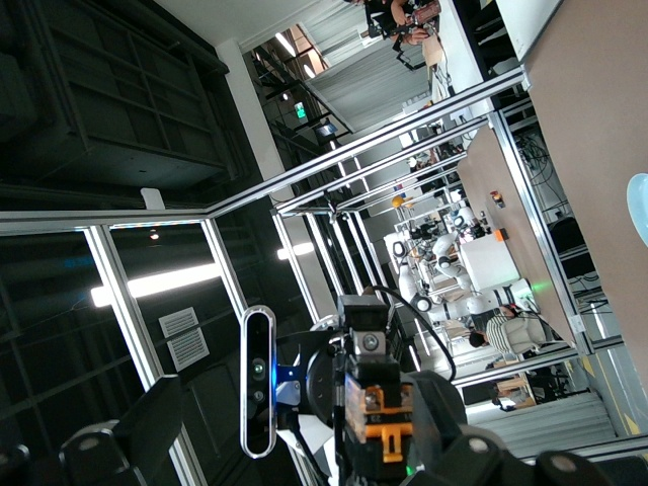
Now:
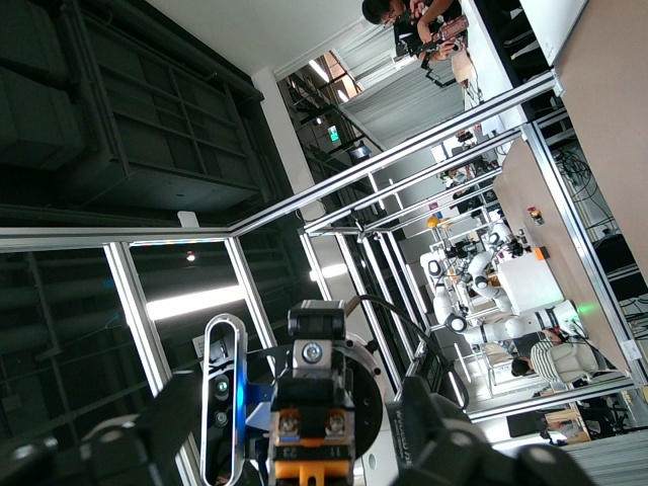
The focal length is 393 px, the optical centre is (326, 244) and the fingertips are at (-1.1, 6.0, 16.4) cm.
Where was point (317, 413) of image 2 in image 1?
[393, 389]
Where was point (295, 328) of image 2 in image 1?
[349, 321]
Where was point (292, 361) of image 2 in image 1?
[353, 349]
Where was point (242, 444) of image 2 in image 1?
[276, 418]
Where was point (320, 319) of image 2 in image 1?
[369, 314]
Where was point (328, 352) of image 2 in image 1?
[383, 342]
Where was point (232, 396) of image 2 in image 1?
[268, 376]
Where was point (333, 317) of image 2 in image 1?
[379, 312]
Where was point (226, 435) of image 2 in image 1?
[259, 411]
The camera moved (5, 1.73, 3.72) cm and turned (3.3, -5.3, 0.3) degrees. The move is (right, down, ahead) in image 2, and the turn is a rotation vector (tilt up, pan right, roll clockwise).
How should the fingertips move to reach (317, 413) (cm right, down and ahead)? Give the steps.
Same point in image 1: (393, 389)
Lens distortion: small
Without the rotation = (393, 389) rotated by (-3.3, 5.3, -0.3) degrees = (434, 418)
Parallax in x = 434 - 317 = 117 px
Pixels from centre = 434 - 326 = 108 px
Depth = (focal length · move right - pixels from centre · move ahead) / parallax = (393 · 5 - 108 · 3.72) / 117 = (1965 - 401.76) / 117 = 1563.24 / 117 = 13.4 cm
Right of the camera = (x - centre x) · depth / focal length = (317 - 326) · 13.4 / 393 = -0.3 cm
Down from the camera = (y - centre y) · depth / focal length = (413 - 244) · 13.4 / 393 = 5.8 cm
From the fingertips = (right, down, depth) - fingertips = (-0.3, 5.8, 13.4) - (-1.1, 6.0, 16.4) = (0.8, -0.2, -3.0) cm
Between the fingers? maybe
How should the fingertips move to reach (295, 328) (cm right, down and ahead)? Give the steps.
Same point in image 1: (349, 321)
Lens distortion: small
Without the rotation = (349, 321) rotated by (-3.3, 5.3, -0.3) degrees = (387, 345)
Parallax in x = 387 - 295 = 92 px
Pixels from centre = 387 - 326 = 61 px
Depth = (focal length · move right - pixels from centre · move ahead) / parallax = (393 · 5 - 61 · 3.72) / 92 = (1965 - 226.92) / 92 = 1738.08 / 92 = 18.9 cm
Right of the camera = (x - centre x) · depth / focal length = (295 - 326) · 18.9 / 393 = -1.5 cm
Down from the camera = (y - centre y) · depth / focal length = (328 - 244) · 18.9 / 393 = 4.0 cm
From the fingertips = (right, down, depth) - fingertips = (-1.5, 4.0, 18.9) - (-1.1, 6.0, 16.4) = (-0.4, -2.0, 2.5) cm
Between the fingers? no
